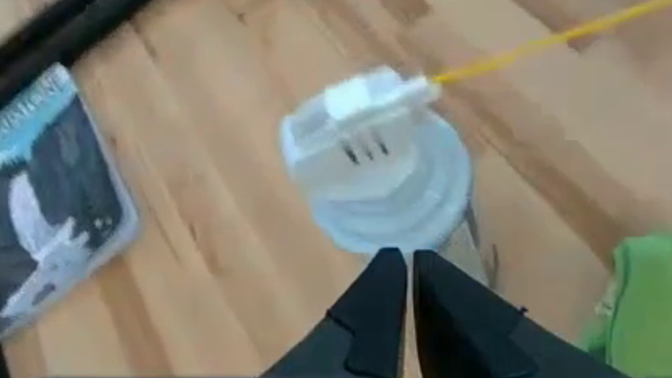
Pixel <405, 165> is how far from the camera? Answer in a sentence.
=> Along the camera's viewing axis, pixel <405, 165> is 17.6 centimetres out.
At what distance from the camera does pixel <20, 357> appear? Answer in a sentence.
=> In camera coordinates, pixel <20, 357> has a depth of 44.0 centimetres.
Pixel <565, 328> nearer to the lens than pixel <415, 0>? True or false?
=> True
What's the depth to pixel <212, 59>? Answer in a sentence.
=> The camera is separated from pixel <212, 59> by 48.2 centimetres.
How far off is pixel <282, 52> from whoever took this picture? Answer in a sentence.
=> Seen from the camera, pixel <282, 52> lies at a depth of 45.8 centimetres.
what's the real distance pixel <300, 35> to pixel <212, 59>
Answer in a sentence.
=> The distance separating pixel <300, 35> and pixel <212, 59> is roughly 8.6 centimetres.
